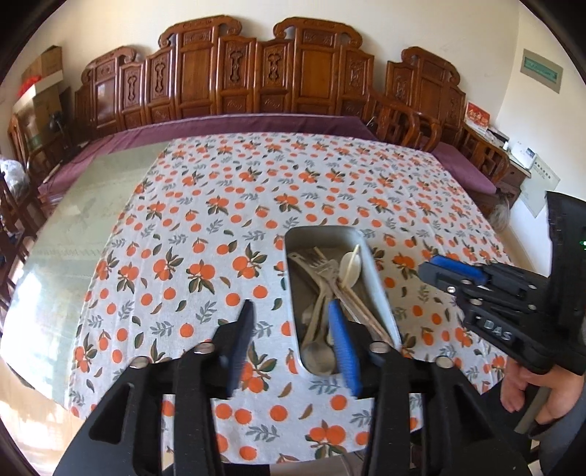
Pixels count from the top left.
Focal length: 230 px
In this photo, of the point at (x=296, y=240) and the point at (x=192, y=304), the more distant one is the point at (x=296, y=240).
Looking at the point at (x=136, y=182) and the point at (x=163, y=376), the one further back is the point at (x=136, y=182).
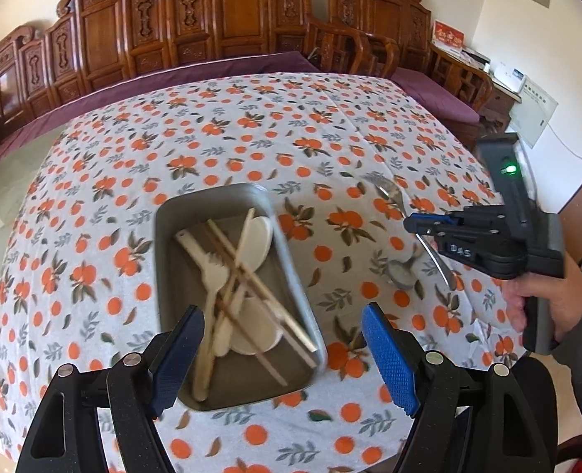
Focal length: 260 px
In this photo, of the point at (x=234, y=303) and the point at (x=421, y=246), the more distant one is the point at (x=421, y=246).
Looking at the point at (x=415, y=195) and the point at (x=272, y=268), the one further back is the point at (x=415, y=195).
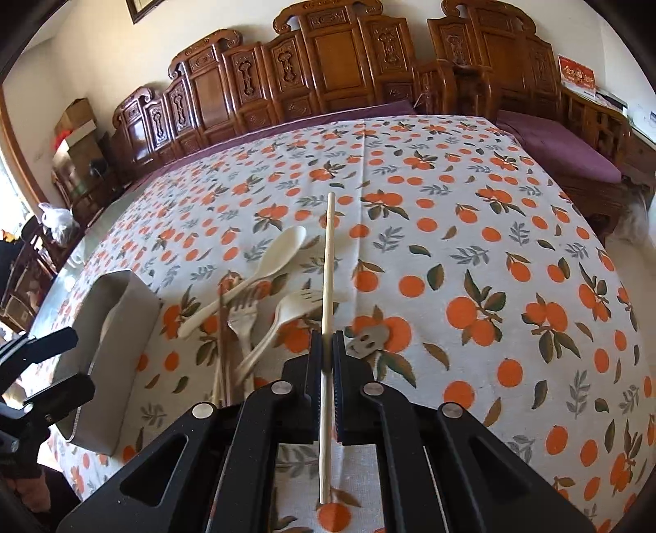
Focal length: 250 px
In this photo, of the point at (x=317, y=107) and the point at (x=321, y=238), the more distant one is the point at (x=317, y=107).
Looking at the point at (x=417, y=162) and the point at (x=135, y=239), the one further back is the point at (x=135, y=239).
